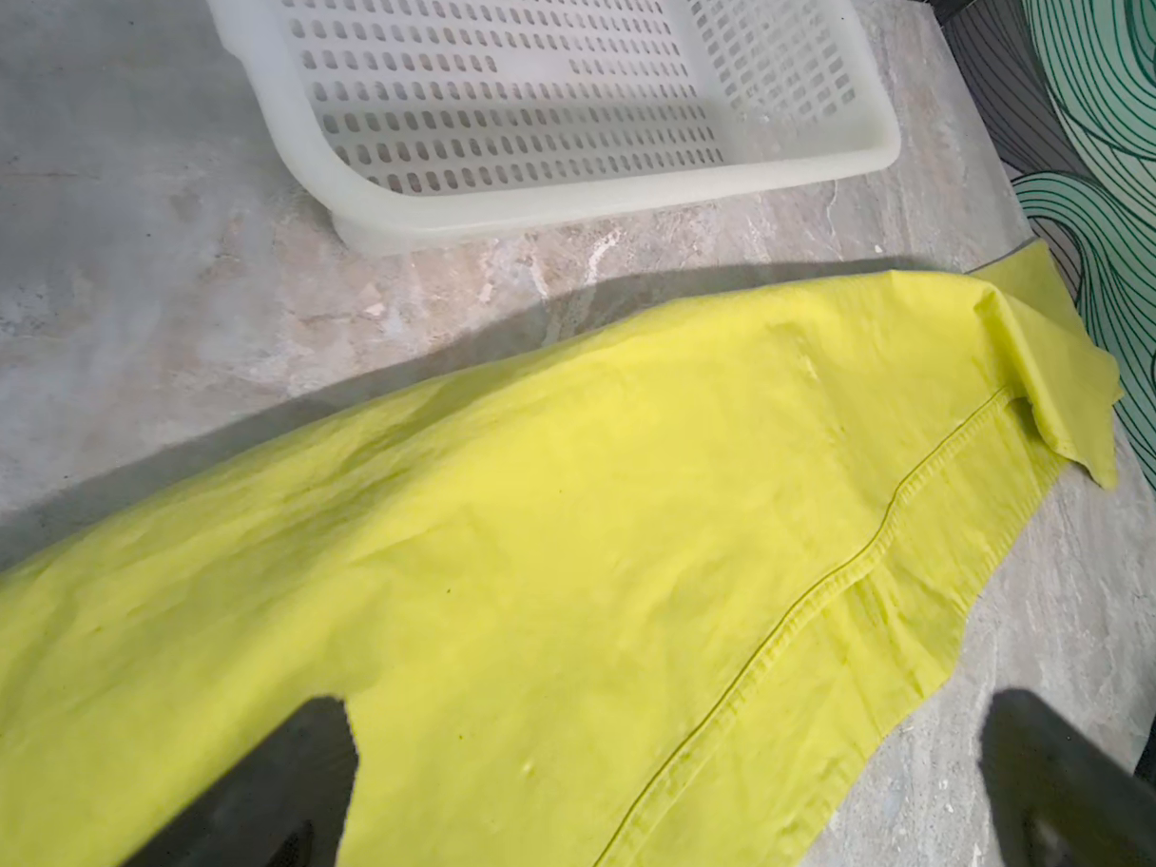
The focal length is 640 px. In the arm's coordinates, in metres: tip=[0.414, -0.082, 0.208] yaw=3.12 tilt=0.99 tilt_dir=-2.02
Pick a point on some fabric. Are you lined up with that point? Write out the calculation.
Fabric: pixel (625, 564)
Spot straight below the gripper: (402, 666)
Gap right in the image: about 0.100 m
Gap up in the image: about 0.040 m
Image right, in the arm's axes = (cos(yaw), sin(yaw)) = (cos(3.12), sin(3.12)) = (-1.000, 0.022)
Image up, in the arm's axes = (-sin(yaw), cos(yaw)) = (-0.022, -1.000)
Move = gap right * image right + gap up * image up = 0.100 * (-1.000, 0.022) + 0.040 * (-0.022, -1.000) = (-0.101, -0.038) m
Goal = tip + move = (0.414, -0.082) + (-0.101, -0.038) = (0.313, -0.120) m
Length of the move = sqrt((-0.101)^2 + (-0.038)^2) = 0.108 m
Lined up (within 0.02 m)? 0.108 >= 0.02, so no
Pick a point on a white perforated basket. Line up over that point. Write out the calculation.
White perforated basket: pixel (529, 1)
Spot straight below the gripper: (402, 666)
Gap right in the image: about 0.024 m
Gap up in the image: about 0.348 m
Image right, in the arm's axes = (cos(yaw), sin(yaw)) = (cos(3.12), sin(3.12)) = (-1.000, 0.022)
Image up, in the arm's axes = (-sin(yaw), cos(yaw)) = (-0.022, -1.000)
Move = gap right * image right + gap up * image up = 0.024 * (-1.000, 0.022) + 0.348 * (-0.022, -1.000) = (-0.032, -0.347) m
Goal = tip + move = (0.414, -0.082) + (-0.032, -0.347) = (0.382, -0.429) m
Length of the move = sqrt((-0.032)^2 + (-0.347)^2) = 0.348 m
Lined up already (within 0.02 m)? 0.348 >= 0.02, so no
